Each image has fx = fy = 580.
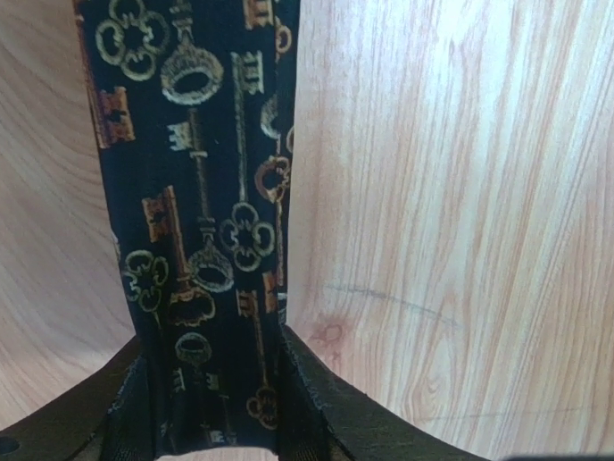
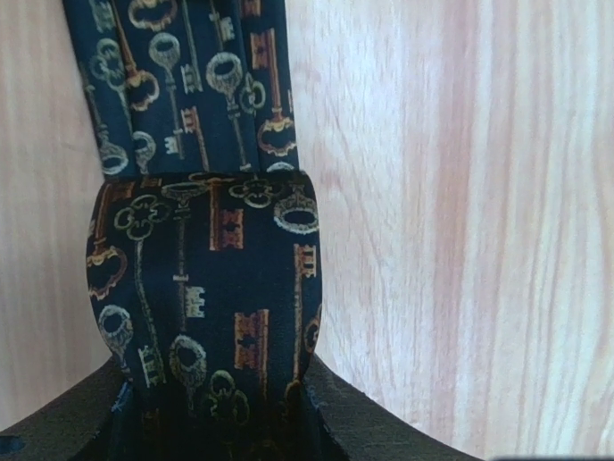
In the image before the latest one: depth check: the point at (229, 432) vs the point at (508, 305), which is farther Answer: The point at (508, 305).
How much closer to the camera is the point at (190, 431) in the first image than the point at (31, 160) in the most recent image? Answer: 2.5 centimeters.
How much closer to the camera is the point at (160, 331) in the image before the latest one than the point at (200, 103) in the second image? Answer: 3.5 centimeters.
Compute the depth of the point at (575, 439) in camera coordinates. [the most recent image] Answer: 17.8 centimeters.
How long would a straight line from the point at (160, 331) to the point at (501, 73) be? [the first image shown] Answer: 9.5 centimeters.
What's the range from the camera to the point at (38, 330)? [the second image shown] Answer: 15.1 centimeters.
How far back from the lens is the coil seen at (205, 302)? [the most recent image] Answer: 10.2 centimeters.
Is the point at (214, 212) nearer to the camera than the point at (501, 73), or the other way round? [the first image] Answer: The point at (214, 212).
